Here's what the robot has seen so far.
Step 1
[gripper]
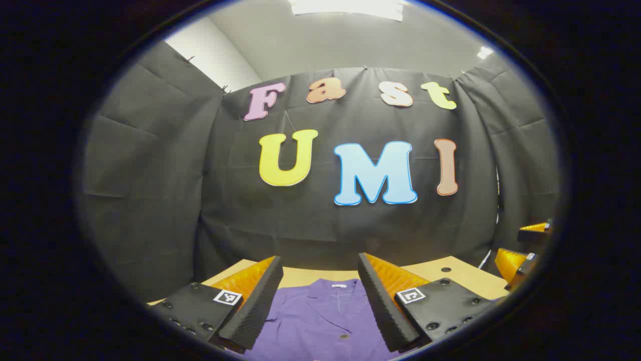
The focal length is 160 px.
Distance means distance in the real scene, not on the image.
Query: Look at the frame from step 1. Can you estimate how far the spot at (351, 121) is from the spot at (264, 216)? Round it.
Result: 73 cm or so.
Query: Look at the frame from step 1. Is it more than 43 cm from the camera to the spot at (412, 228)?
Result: Yes.
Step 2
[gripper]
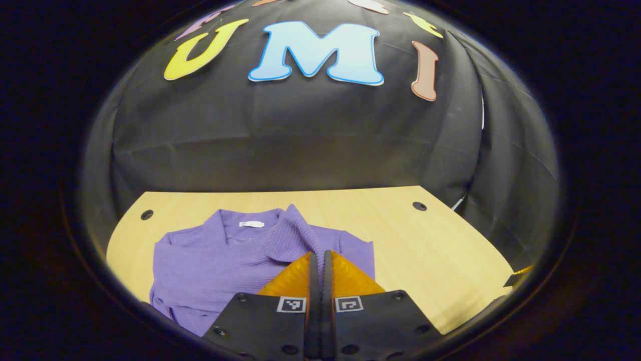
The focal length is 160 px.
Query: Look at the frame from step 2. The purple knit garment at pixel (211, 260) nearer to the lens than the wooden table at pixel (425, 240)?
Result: Yes.
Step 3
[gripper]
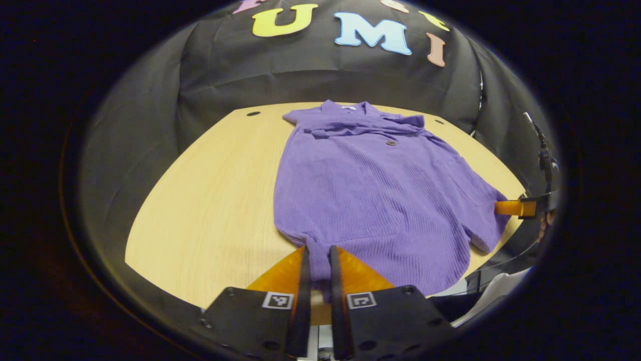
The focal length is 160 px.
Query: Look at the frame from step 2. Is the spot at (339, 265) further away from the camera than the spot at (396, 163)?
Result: No.
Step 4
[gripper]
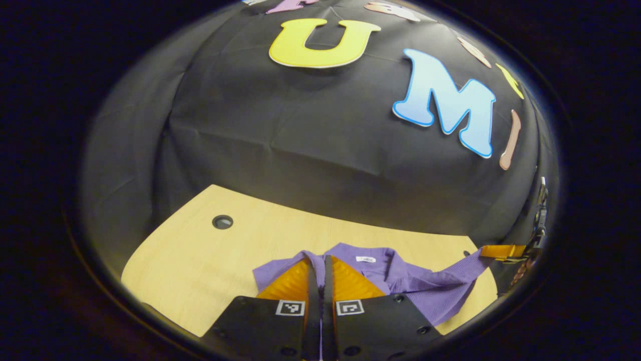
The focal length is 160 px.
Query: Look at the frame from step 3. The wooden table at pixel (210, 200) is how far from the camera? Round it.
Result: 21 cm from the camera.
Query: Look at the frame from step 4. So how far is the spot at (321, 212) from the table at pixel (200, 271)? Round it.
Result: Approximately 40 cm.
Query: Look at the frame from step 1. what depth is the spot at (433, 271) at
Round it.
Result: 49 cm from the camera.
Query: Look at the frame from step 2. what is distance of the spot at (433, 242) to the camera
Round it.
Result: 28 cm or so.
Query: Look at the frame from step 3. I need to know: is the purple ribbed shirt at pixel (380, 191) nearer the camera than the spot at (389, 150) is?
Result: Yes.
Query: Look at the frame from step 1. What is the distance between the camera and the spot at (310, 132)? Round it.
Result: Close to 81 cm.
